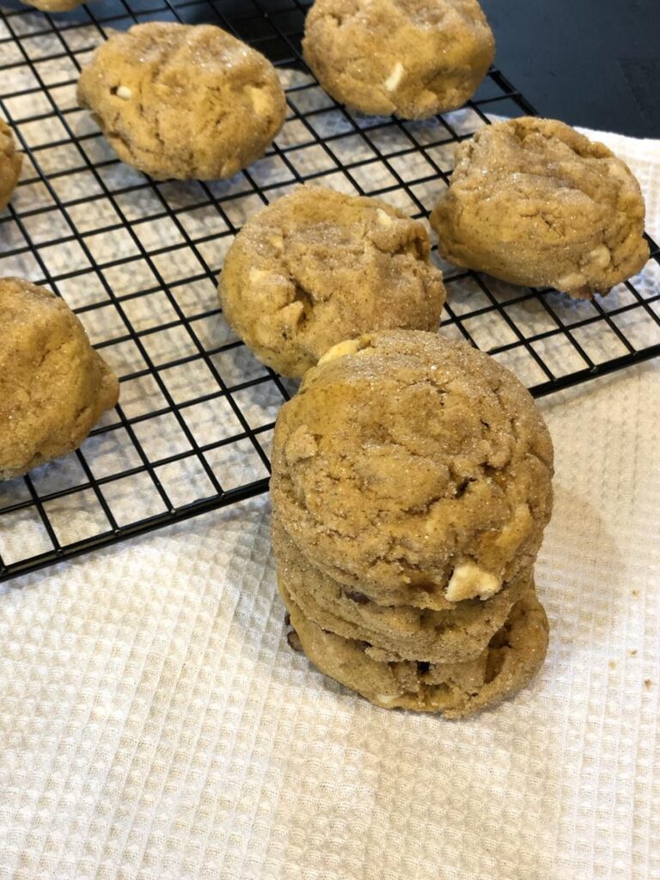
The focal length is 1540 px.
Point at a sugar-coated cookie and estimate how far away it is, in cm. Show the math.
Pixel: (413, 471)
Edges: (297, 394), (538, 547)
Size in the image = sqrt((538 - 297)**2 + (547 - 394)**2) = 285 px
Actual size ~ 6.7 cm
Depth = focal length * actual size / size in the image = 1540 * 6.7 / 285 = 36.2 cm
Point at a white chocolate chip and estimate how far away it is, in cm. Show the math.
Pixel: (472, 583)
Edges: (447, 585), (501, 581)
Size in the image = sqrt((501 - 447)**2 + (585 - 581)**2) = 54 px
Actual size ~ 1.3 cm
Depth = focal length * actual size / size in the image = 1540 * 1.3 / 54 = 37.1 cm
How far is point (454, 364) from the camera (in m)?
0.375
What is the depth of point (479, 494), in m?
0.356
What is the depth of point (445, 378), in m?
0.370
